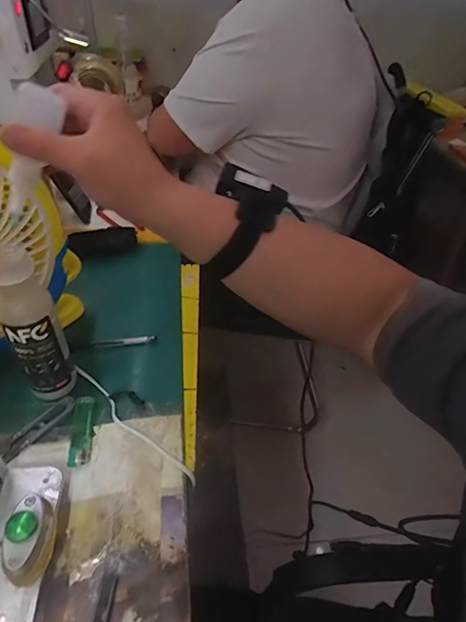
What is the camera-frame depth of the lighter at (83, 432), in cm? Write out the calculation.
Edge pixels: (86, 396), (78, 466)
Real span parallel to the image plane ≈ 7.5 cm
Span in the image = √((86 − 78)² + (466 − 396)²) = 70 px
Focal length ≈ 420 px
Distance from the camera = focal length × real span ÷ span in the image = 420 × 7.5 ÷ 70 = 45.0 cm
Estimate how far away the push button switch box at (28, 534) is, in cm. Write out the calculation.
Edge pixels: (38, 494), (17, 586)
Real span parallel to the image plane ≈ 7.6 cm
Span in the image = √((38 − 17)² + (586 − 494)²) = 94 px
Distance from the camera = focal length × real span ÷ span in the image = 420 × 7.6 ÷ 94 = 34.0 cm
